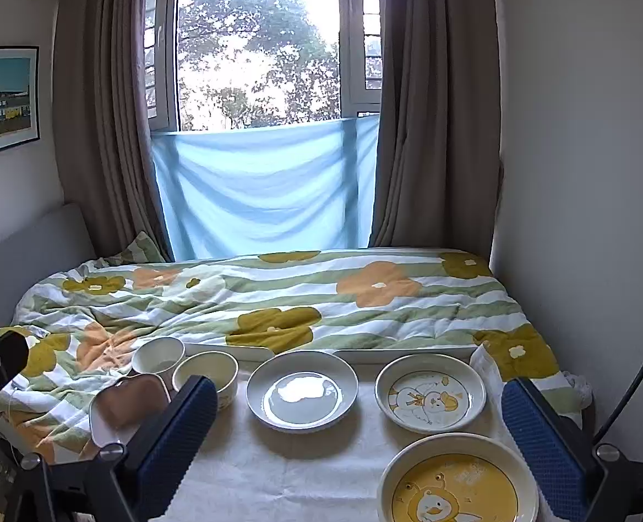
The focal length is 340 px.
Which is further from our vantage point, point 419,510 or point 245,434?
point 245,434

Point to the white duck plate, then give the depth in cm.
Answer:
(430, 399), 48.5 cm

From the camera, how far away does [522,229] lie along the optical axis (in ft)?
3.775

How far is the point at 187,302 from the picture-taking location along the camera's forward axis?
1.152 metres

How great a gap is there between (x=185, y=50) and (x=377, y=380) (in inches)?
70.30

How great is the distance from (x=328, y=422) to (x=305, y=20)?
1711mm

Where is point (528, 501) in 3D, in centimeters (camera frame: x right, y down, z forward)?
(25.0, 29.8, 28.0)

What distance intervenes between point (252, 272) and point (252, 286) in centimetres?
9.3

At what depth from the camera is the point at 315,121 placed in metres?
1.565

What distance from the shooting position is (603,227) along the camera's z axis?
2.194 ft

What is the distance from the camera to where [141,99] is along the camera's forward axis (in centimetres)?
136.2

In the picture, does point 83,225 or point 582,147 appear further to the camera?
point 83,225

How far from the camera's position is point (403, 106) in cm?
131.7

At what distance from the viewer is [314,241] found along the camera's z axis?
5.710 ft

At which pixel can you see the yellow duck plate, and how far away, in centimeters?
(459, 500), 31.0 centimeters

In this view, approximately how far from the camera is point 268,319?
1.042 m

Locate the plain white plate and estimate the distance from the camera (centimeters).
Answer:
(301, 397), 51.6 centimeters

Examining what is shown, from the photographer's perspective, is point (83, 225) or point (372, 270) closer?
point (372, 270)

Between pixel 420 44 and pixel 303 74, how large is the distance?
58.6cm

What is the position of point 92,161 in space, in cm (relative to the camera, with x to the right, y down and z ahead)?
(-119.5, -53.1, 140.6)
